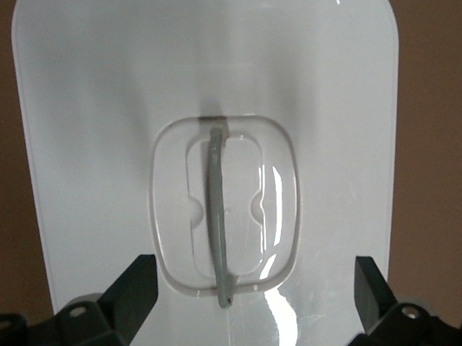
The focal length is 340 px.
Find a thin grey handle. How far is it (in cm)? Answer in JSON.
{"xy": [218, 133], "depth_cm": 20.0}
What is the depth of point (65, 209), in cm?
19.3
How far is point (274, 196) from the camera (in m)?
0.21
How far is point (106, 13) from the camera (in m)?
0.17
